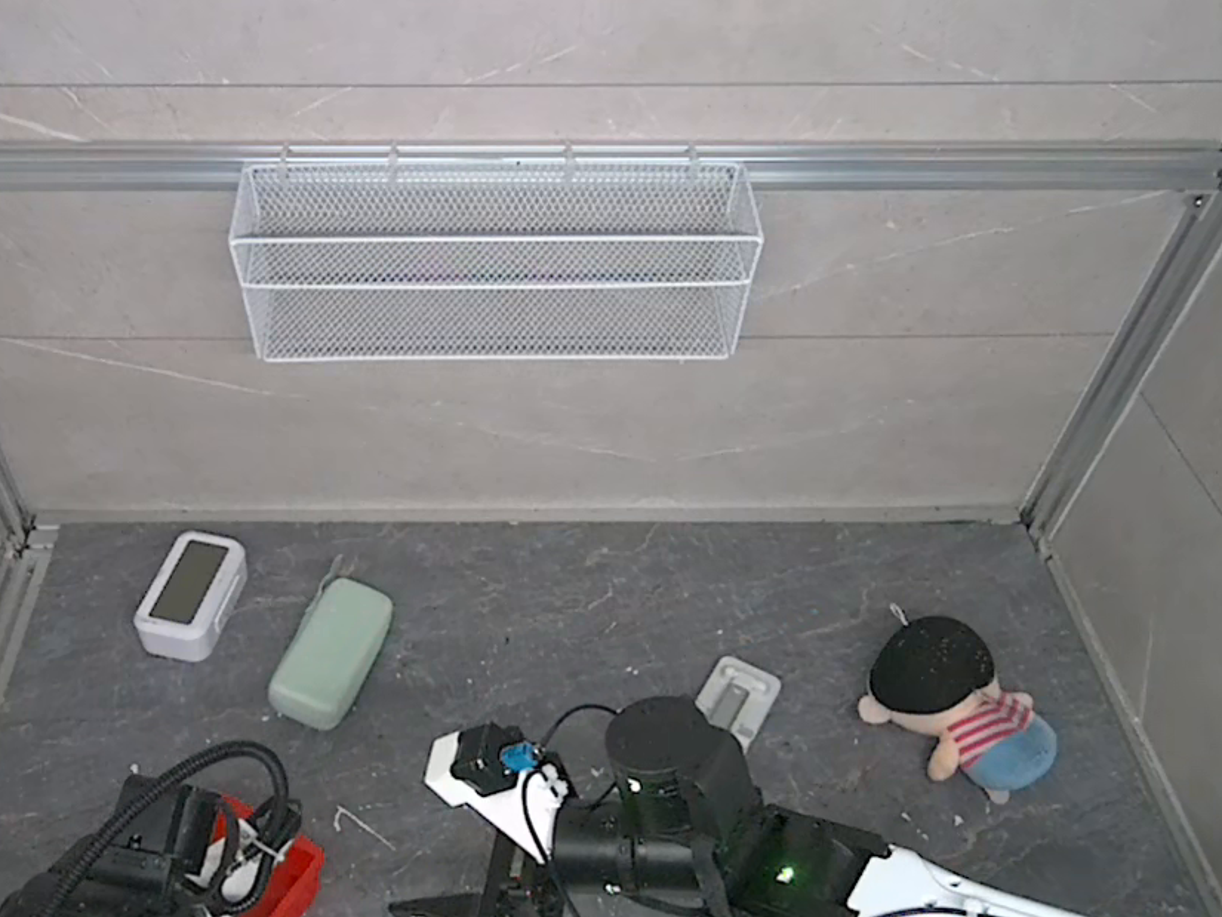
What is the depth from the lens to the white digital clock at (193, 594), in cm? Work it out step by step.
Edge pixels: (162, 657), (224, 532)
Physical size ≈ 14.7 cm
Apparent size = √((224 - 162)² + (657 - 532)²) = 140 px
Focal length ≈ 1080 px
Distance from the camera = focal length × physical size / apparent size = 1080 × 14.7 / 140 = 113.4 cm
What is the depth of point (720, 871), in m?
0.582
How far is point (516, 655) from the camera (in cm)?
111.3
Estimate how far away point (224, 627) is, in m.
1.121
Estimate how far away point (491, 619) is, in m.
1.144
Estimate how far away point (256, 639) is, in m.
1.130
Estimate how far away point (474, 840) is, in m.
0.977
